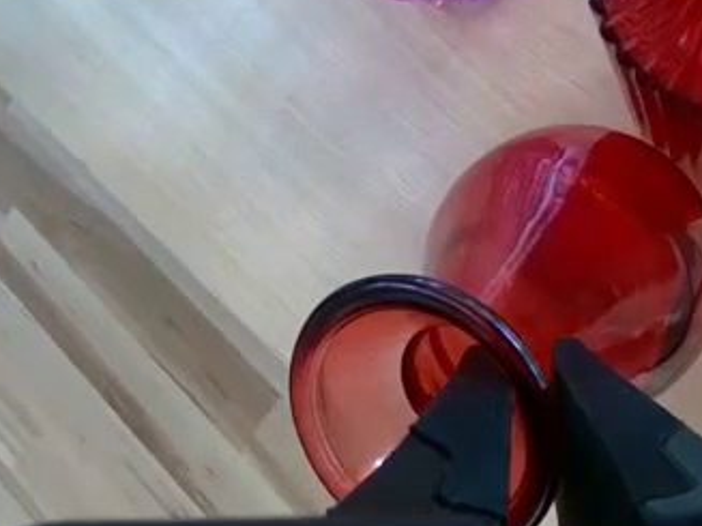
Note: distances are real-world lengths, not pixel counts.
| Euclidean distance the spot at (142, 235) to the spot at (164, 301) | 44 millimetres |
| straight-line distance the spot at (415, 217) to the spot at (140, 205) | 104 millimetres |
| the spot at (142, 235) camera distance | 449 millimetres |
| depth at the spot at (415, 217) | 210 millimetres |
